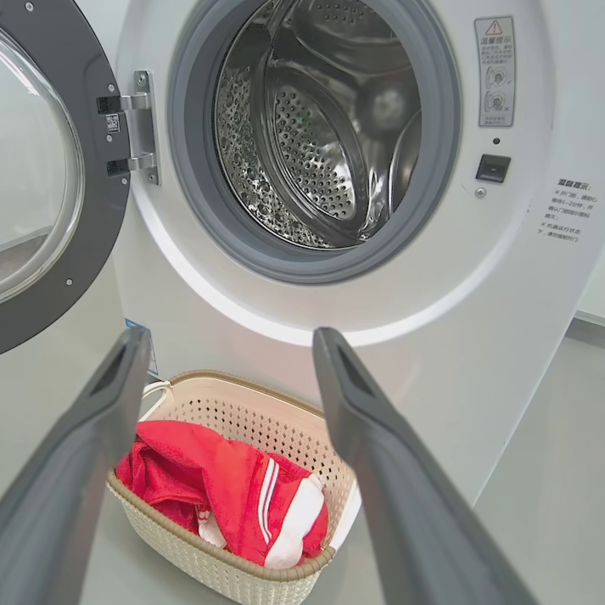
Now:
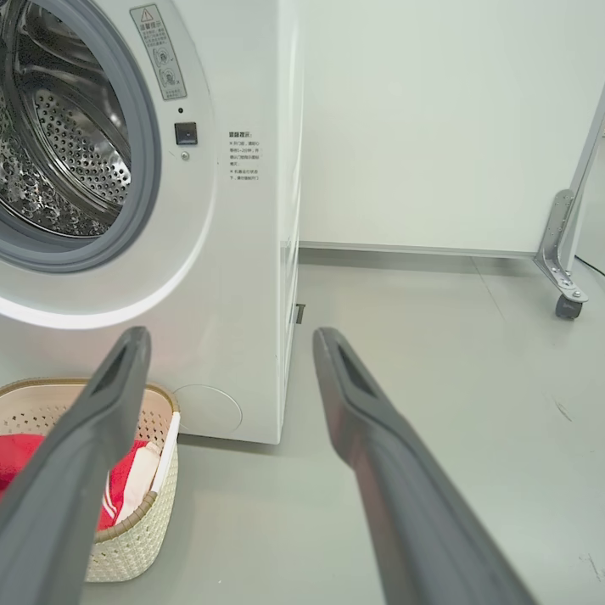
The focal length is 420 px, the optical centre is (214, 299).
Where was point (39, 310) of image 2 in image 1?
[244, 308]
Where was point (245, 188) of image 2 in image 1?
[554, 247]
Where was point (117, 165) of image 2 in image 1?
[341, 172]
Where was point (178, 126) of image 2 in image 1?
[486, 157]
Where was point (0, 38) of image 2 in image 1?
[266, 30]
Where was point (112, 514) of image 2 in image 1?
[266, 539]
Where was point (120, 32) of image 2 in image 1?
[451, 43]
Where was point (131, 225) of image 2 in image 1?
[382, 251]
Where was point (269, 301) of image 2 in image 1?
[525, 379]
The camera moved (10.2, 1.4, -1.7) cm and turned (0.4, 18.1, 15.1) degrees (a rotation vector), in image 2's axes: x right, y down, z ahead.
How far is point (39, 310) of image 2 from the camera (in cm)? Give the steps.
Match in image 1: (244, 308)
Lens distortion: small
With the camera's turn undone = (244, 308) rotated by (-0.4, -18.1, -15.1) degrees = (113, 321)
Parallax in x = 113 − 39 = 74 px
Pixels from centre = 113 − 214 = -101 px
Depth = (focal length × move right − pixels from centre × move ahead) ÷ parallax = (420 × 10.2 − (-101) × (-1.7)) ÷ 74 = (4284 − 171.7) ÷ 74 = 4112.3 ÷ 74 = 55.6 cm
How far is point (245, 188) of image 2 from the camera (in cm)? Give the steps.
Match in image 1: (554, 247)
Lens distortion: too large to triangulate
Depth ≈ 39.1 cm
